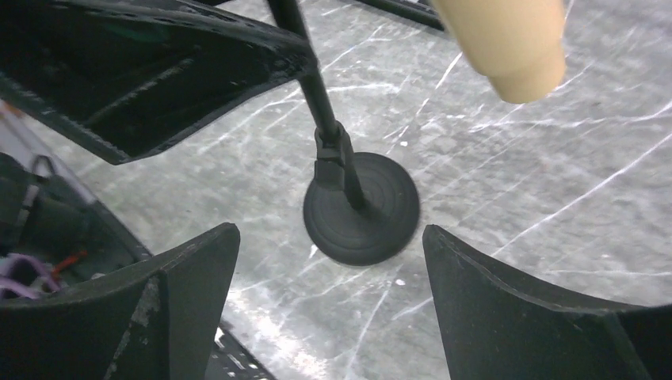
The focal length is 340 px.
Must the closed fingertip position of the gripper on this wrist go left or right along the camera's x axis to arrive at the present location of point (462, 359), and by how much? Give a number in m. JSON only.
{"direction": "right", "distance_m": 0.041}

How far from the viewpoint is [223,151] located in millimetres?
410

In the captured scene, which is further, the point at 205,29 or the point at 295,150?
the point at 295,150

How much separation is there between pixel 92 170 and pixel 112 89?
414 mm

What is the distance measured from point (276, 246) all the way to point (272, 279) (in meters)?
0.033

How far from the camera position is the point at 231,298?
0.340 meters

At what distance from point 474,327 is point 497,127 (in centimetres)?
30.0

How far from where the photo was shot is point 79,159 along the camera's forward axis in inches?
17.98

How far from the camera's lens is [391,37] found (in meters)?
0.421

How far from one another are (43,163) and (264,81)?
1.669 ft

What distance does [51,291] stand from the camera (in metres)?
0.380

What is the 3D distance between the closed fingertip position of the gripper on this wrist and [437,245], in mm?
46

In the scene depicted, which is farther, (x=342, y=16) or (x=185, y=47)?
(x=342, y=16)

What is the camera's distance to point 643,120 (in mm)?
320

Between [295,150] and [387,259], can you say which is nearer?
[387,259]

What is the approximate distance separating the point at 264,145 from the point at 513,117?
0.271 m

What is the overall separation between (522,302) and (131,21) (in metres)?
0.124

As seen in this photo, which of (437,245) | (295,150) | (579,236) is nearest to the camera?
(437,245)

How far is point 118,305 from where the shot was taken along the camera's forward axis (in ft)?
0.231

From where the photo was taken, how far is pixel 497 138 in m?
0.343

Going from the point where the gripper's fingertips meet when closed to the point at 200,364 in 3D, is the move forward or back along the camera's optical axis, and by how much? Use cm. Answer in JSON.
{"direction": "back", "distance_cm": 3.8}

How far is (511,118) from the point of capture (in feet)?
1.143

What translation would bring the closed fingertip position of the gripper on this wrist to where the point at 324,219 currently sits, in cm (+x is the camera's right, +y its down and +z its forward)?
(-1.2, 1.2, 18.9)

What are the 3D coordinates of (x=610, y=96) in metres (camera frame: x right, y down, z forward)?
(0.264, -0.091, 0.335)

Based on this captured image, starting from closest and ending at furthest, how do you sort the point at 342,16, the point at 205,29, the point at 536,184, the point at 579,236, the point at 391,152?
the point at 205,29 < the point at 579,236 < the point at 536,184 < the point at 391,152 < the point at 342,16

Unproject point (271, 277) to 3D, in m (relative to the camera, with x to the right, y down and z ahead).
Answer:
(-0.070, 0.088, 0.339)

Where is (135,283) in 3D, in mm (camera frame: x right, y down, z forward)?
(-49, 22, 80)
